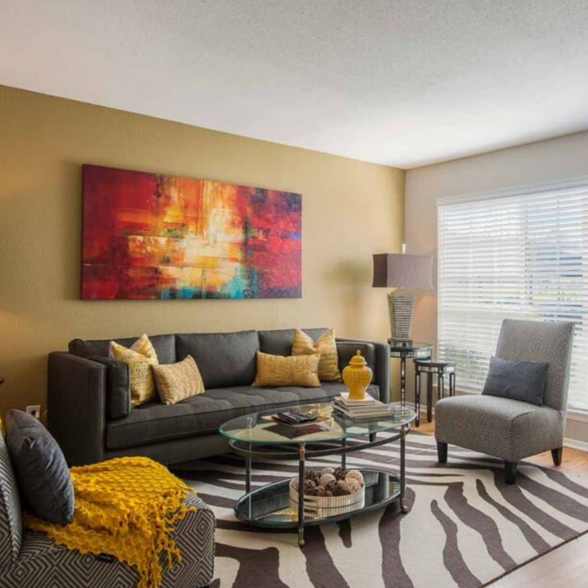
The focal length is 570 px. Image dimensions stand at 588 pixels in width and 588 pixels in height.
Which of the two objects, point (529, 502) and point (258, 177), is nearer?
point (529, 502)

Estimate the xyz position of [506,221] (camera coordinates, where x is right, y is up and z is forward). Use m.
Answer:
(1.90, 0.65, 5.10)

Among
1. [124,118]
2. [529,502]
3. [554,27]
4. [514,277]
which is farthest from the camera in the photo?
[514,277]

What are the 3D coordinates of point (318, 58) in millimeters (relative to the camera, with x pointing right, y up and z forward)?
(137, 1308, 3154)

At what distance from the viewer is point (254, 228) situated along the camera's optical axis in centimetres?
484

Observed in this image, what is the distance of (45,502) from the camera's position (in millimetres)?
1774

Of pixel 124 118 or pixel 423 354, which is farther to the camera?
pixel 423 354

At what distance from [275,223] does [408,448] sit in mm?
2152

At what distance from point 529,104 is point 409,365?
2871 millimetres

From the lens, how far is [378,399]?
14.8 ft

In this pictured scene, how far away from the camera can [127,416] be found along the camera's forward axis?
3.33m

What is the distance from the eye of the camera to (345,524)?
2.89m

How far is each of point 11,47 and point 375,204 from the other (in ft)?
11.8

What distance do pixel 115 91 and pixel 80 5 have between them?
1.17 meters

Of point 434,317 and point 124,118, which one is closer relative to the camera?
point 124,118

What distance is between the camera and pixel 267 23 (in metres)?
2.76

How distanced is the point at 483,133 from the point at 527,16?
6.58 feet

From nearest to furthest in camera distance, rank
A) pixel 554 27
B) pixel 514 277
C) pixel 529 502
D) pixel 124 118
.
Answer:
pixel 554 27, pixel 529 502, pixel 124 118, pixel 514 277

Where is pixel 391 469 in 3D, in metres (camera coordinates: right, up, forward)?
(0.65, -1.17, 3.82)

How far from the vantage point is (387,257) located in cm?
518

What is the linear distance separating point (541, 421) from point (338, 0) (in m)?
2.73

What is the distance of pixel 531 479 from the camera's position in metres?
3.65

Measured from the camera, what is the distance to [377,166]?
5803 millimetres
